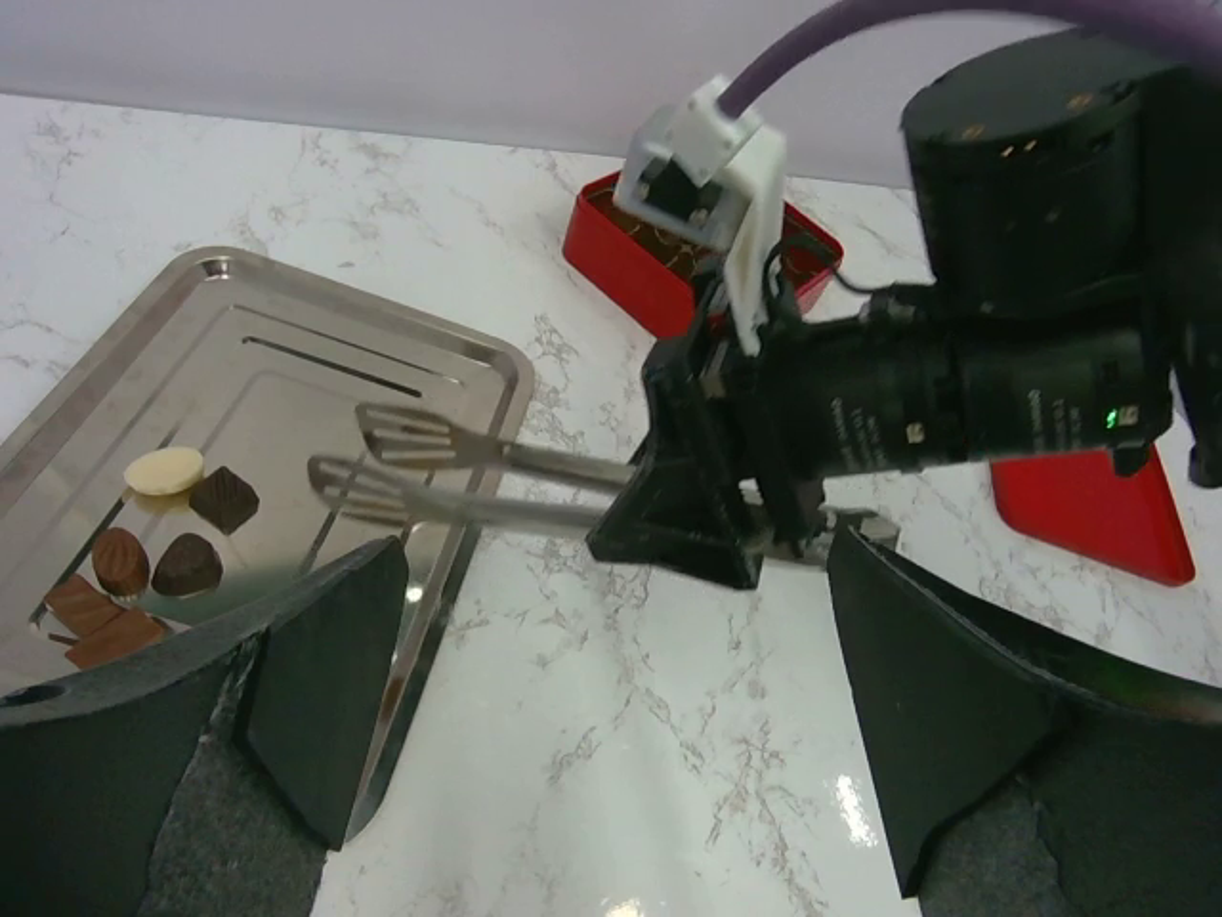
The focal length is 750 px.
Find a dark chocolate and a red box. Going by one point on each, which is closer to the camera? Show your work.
Dark chocolate: pixel (121, 562), depth ≈ 38.1 cm
Red box: pixel (646, 285), depth ≈ 58.8 cm
Compare the depths: 38.1 < 58.8
Closer to the camera: dark chocolate
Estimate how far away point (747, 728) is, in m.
0.444
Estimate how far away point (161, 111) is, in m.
0.598
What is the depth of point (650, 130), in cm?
21.6
